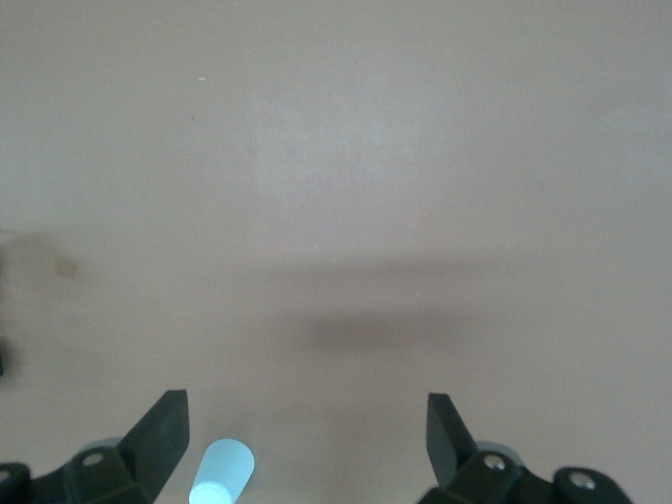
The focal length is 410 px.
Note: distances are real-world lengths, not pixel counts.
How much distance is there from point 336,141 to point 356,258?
15.7 centimetres

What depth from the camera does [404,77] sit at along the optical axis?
51.3 centimetres

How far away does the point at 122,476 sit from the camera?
0.103 meters

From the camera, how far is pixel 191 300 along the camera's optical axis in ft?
1.852

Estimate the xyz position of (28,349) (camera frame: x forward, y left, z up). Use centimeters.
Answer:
(58.3, 44.9, -13.9)

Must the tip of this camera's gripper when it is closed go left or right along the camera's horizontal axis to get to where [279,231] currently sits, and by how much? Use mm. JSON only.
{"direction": "left", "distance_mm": 68}

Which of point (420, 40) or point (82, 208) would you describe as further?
point (82, 208)

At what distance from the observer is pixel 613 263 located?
538 millimetres

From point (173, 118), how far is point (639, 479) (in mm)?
824

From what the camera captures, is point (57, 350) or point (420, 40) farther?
point (57, 350)

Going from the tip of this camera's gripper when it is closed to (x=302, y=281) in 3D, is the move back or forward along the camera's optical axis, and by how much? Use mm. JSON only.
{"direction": "forward", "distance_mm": 392}

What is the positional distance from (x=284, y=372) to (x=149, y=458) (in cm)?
47.0

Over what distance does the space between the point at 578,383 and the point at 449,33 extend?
0.502 m

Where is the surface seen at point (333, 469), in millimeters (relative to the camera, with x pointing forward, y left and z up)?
(596, 8, -319)

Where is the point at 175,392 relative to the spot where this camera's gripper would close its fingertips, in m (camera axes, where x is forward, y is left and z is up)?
(-0.013, 0.050, 0.008)

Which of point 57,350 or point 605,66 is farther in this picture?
point 57,350

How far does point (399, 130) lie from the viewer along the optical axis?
52.3 cm

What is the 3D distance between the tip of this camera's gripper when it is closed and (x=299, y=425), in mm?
466

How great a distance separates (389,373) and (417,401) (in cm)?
5.9

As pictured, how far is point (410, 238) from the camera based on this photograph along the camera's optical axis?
0.542 metres

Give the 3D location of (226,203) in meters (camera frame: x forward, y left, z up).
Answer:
(0.544, 0.150, 0.068)

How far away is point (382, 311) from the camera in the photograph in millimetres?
558

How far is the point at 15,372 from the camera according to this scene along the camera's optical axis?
23.20 inches

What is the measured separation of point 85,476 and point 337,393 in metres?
0.503

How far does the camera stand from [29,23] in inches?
20.41
